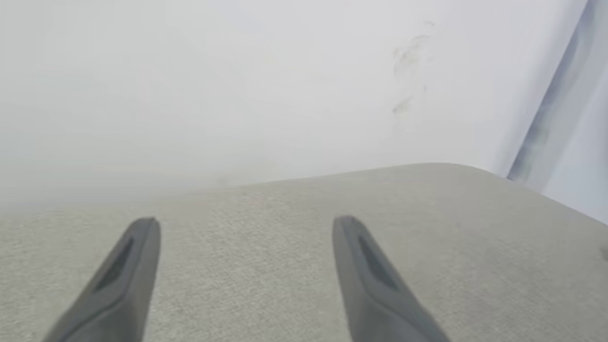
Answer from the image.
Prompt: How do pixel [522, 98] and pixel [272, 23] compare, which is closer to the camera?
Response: pixel [272, 23]

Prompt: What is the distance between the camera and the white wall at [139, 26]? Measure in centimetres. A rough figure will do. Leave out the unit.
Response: 49

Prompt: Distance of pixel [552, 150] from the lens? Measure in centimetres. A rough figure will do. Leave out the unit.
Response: 104

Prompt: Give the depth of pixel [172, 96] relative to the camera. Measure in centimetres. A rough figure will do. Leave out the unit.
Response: 54

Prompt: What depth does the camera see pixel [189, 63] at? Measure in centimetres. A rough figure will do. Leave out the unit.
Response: 54

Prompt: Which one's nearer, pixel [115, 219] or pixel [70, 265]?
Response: pixel [70, 265]

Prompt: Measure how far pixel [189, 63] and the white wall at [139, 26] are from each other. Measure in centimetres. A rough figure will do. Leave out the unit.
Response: 7

